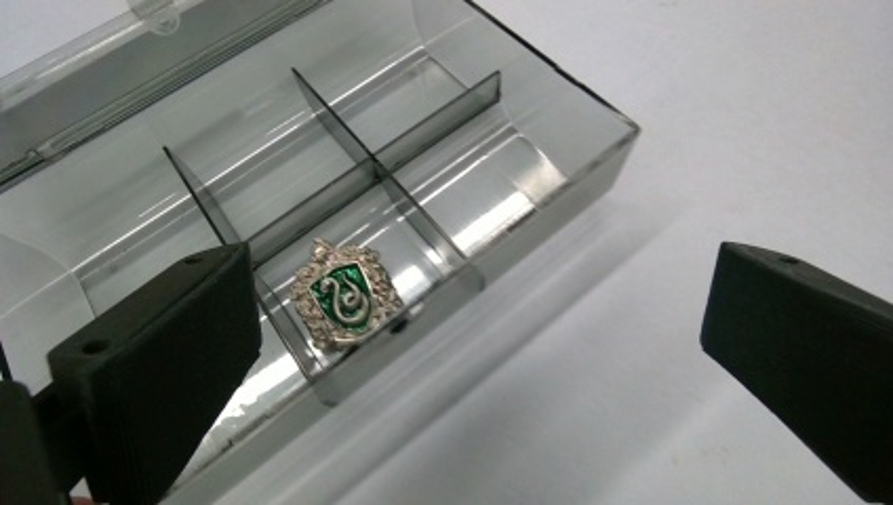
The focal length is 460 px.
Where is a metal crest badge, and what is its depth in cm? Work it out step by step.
Position in the image: (346, 297)
Edges: (298, 310), (382, 268)
Span in the image = √((382 - 298)² + (310 - 268)²) = 94 px
Real span ≈ 3.4 cm
Distance from the camera = focal length × real span / span in the image = 460 × 3.4 / 94 = 16.6 cm
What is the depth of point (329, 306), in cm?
16.4
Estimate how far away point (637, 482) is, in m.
0.14
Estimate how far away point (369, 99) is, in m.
0.21
